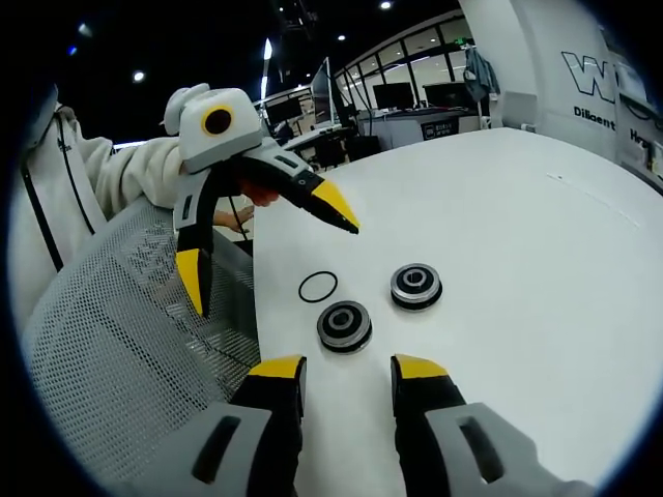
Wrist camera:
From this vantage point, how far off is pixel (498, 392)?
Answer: around 4 in
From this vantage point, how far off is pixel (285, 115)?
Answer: around 118 in
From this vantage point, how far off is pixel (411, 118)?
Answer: around 68 in
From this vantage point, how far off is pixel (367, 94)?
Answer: around 153 in
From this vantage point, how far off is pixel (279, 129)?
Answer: around 128 in
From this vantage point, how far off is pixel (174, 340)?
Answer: around 6 in
